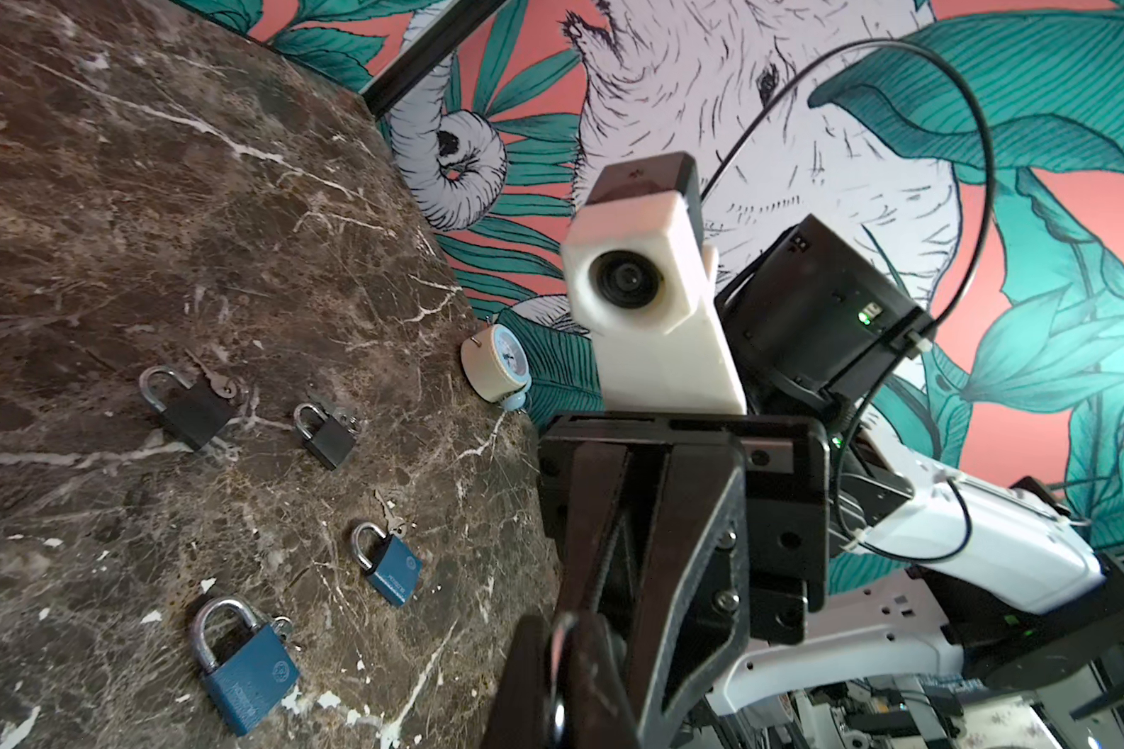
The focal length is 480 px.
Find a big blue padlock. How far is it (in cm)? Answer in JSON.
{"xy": [254, 679], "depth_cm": 25.5}
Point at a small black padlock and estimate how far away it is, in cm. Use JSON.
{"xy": [330, 443], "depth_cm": 36.7}
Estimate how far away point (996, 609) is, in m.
0.335
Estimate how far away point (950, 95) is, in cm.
55.1
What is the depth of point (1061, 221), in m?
0.544
